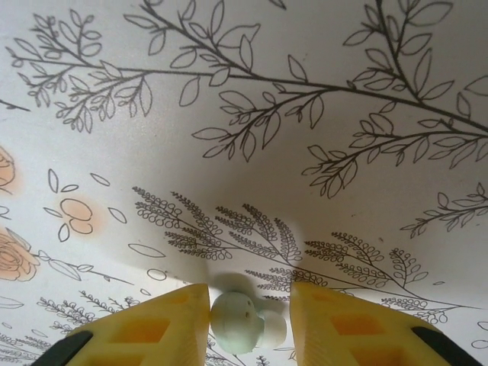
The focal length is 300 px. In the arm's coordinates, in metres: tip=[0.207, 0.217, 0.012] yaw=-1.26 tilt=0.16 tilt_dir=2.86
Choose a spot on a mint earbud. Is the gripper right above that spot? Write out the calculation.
Mint earbud: pixel (236, 321)
Going straight down, the gripper lands at: (250, 296)
Offset right in the image ≈ -0.004 m
Offset up in the image ≈ -0.004 m
Image right, in the arm's axes = (cos(yaw), sin(yaw)) = (cos(-1.26), sin(-1.26)) = (0.306, -0.952)
Image up, in the arm's axes = (-sin(yaw), cos(yaw)) = (0.952, 0.306)
Move = offset right × image right + offset up × image up = -0.004 × (0.306, -0.952) + (-0.004) × (0.952, 0.306) = (-0.005, 0.003) m
Goal = tip + move = (0.207, 0.217) + (-0.005, 0.003) = (0.202, 0.220) m
Distance to move = √((-0.005)² + 0.003²) = 0.006 m
Lined up (within 0.02 m)? 0.006 < 0.02, so yes
